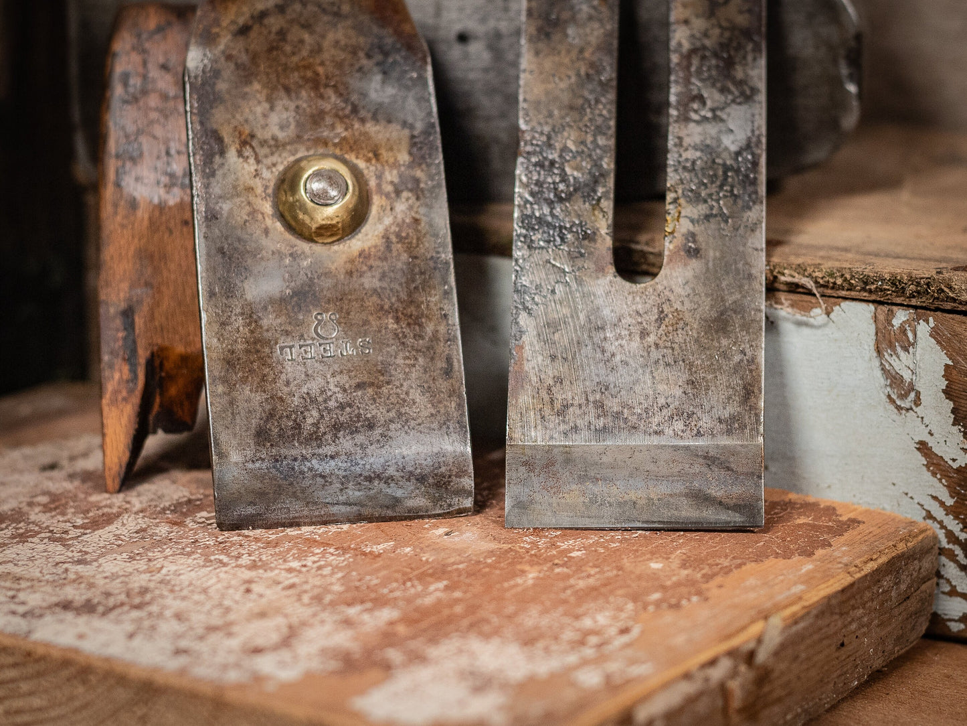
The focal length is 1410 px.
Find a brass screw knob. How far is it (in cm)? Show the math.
Pixel: (322, 197)
Edges: (280, 178), (365, 218)
Apparent size = √((365 - 280)² + (218 - 178)²) = 94 px
Physical size ≈ 1.9 cm
Distance from the camera = focal length · physical size / apparent size = 1410 · 1.9 / 94 = 28.5 cm
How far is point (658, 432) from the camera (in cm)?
28.1
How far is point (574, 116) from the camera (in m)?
0.296
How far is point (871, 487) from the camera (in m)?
0.298
